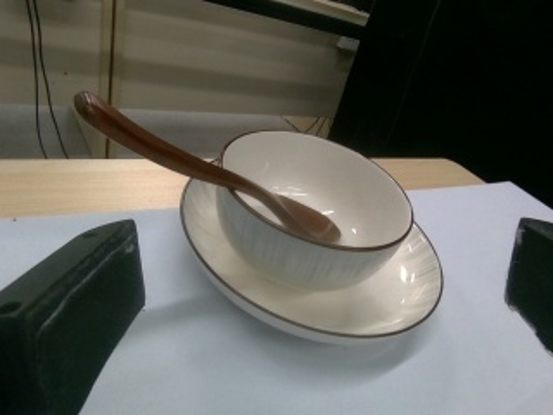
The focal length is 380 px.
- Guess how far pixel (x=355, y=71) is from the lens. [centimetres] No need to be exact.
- 129 cm
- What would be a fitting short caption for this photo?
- Bowl and spoon on a saucer
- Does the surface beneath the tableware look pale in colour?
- Yes, it is covered by something pale and whitish.
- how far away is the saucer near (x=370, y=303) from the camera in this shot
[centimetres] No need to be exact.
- 24 cm
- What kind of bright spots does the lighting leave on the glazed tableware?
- Small shiny reflections
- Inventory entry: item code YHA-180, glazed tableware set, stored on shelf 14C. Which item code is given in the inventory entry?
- YHA-180
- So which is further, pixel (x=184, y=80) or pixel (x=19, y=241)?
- pixel (x=184, y=80)
